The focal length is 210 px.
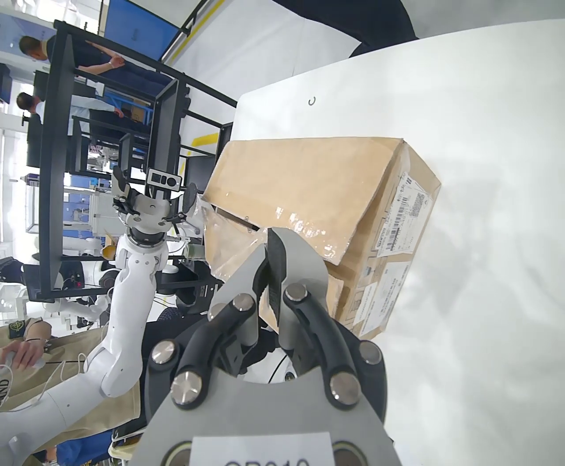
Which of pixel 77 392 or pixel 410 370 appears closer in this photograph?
pixel 410 370

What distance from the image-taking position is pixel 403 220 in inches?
8.89

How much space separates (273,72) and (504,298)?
1777 mm

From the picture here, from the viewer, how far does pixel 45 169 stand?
1.750 feet

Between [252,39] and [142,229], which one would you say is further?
[252,39]

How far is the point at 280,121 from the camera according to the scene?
529 mm

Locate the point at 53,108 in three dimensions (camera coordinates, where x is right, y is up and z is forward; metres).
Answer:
(-0.621, 0.358, 0.528)

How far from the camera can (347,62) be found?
1.279ft

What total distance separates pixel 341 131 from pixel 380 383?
1.381ft

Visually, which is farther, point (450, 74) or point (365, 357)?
point (450, 74)

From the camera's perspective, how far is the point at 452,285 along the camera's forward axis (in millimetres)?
264

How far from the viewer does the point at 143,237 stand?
400 mm

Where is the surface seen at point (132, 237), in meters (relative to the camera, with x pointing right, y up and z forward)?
(-0.279, -0.005, 0.403)

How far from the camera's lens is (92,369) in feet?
1.388

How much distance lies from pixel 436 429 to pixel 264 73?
1978 mm

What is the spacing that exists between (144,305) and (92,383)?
0.613ft

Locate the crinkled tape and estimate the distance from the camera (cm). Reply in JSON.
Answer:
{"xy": [229, 238], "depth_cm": 35.0}

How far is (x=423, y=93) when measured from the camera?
0.291 metres
